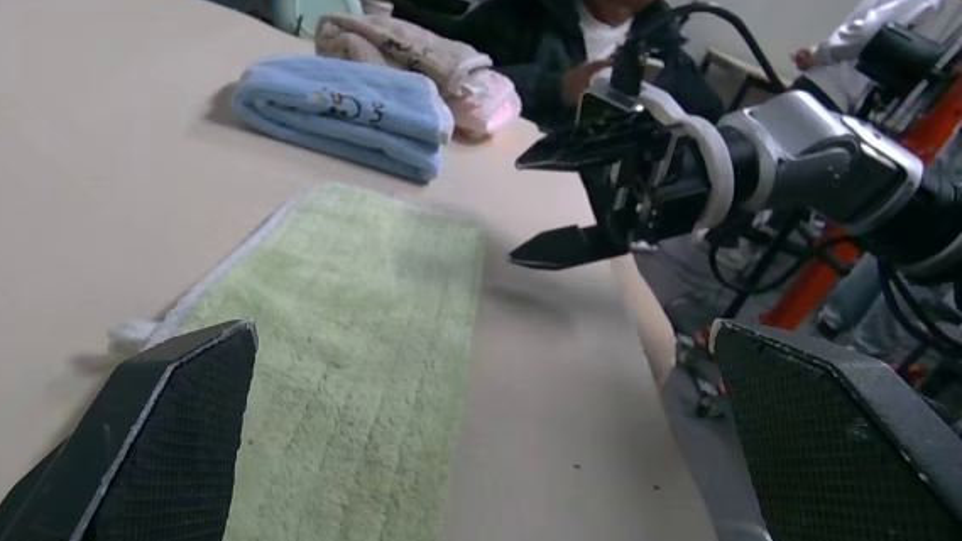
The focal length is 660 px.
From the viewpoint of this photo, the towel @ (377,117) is 49 centimetres away.
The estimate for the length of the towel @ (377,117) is 15 centimetres.
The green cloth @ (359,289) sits 33 centimetres from the camera.
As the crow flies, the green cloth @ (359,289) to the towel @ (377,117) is 20 centimetres.
